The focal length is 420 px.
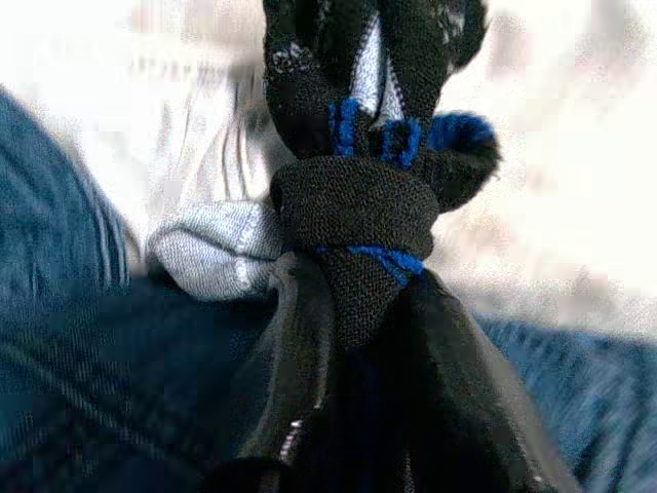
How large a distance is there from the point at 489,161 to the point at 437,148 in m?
0.013

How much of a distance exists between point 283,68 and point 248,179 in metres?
0.047

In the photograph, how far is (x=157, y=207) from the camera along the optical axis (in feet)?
0.468

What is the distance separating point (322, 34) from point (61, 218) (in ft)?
0.377

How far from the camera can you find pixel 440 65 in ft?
0.292

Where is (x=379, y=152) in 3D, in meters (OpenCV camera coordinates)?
(0.011, -0.019, 0.089)

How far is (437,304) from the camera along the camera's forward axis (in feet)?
0.234

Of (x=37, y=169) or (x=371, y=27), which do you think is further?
(x=37, y=169)

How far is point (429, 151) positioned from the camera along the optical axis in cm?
9.0

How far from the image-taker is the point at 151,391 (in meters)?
0.108

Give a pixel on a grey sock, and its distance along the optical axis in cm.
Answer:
[217, 252], 12.0 cm

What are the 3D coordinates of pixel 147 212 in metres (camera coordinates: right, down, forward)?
(-0.063, -0.010, 0.144)

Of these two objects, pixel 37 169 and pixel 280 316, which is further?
pixel 37 169

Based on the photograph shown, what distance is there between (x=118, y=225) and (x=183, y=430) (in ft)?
0.265

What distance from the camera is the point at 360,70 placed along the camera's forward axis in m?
0.090

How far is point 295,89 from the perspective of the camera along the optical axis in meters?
0.094

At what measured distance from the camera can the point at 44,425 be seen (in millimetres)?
105
